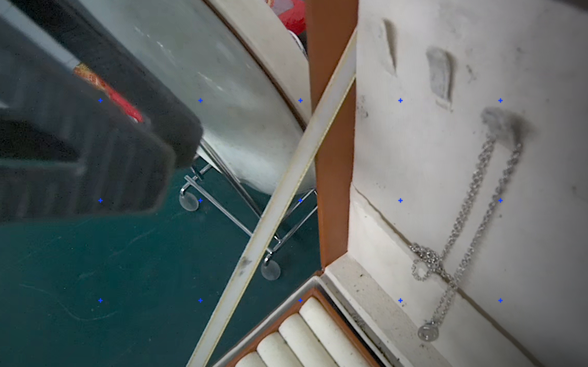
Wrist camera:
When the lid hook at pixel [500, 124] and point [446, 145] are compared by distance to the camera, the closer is the lid hook at pixel [500, 124].
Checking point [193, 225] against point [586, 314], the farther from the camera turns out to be point [193, 225].
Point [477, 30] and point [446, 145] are 0.038 metres apart.
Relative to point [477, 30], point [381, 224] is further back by 0.083 metres.
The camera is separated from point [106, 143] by 0.083 metres.
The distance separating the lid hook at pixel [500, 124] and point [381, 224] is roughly 0.090 metres.
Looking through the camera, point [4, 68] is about 0.076 metres away.
